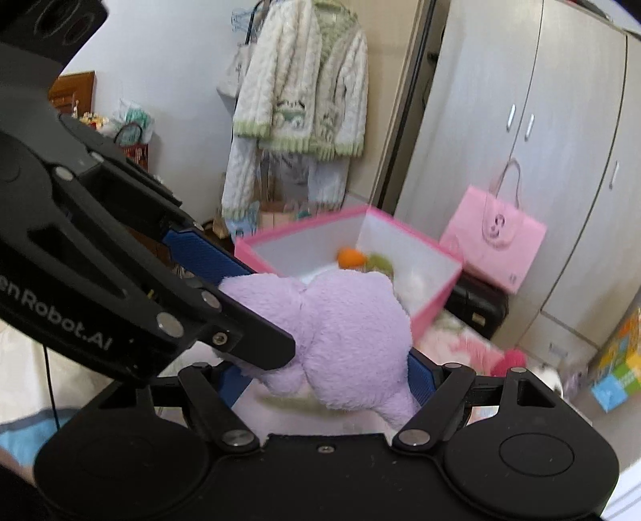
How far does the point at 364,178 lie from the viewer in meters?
1.299

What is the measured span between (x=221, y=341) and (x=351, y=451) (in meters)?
0.052

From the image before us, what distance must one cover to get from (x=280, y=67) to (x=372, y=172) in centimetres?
62.9

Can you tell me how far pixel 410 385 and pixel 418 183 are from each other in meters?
1.077

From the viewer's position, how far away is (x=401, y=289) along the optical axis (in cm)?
44.5

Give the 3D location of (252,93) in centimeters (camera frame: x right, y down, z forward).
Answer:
(-23.7, -62.4, 81.8)

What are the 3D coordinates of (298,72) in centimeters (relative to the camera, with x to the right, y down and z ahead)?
(-9.4, -74.0, 85.3)

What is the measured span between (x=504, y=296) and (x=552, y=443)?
3.352 feet

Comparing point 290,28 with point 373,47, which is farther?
point 373,47

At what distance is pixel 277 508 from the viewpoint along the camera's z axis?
1.50 inches

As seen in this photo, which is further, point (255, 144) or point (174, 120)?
point (174, 120)

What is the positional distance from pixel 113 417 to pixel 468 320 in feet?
3.208

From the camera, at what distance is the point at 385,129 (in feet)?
3.754

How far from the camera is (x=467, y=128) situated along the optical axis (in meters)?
0.864

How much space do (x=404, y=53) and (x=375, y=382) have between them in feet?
4.385

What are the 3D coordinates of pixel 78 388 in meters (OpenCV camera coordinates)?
(-0.258, 0.109, 0.218)

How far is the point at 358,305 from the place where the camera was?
0.126 meters

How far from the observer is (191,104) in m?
1.183

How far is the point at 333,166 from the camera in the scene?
126.8 cm

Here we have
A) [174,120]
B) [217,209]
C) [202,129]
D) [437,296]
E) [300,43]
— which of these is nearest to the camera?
[437,296]

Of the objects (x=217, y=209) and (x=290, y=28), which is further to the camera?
(x=217, y=209)

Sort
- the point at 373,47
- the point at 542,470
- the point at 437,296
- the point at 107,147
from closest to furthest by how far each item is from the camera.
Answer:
1. the point at 542,470
2. the point at 107,147
3. the point at 437,296
4. the point at 373,47

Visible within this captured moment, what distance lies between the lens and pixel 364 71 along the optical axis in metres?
0.970
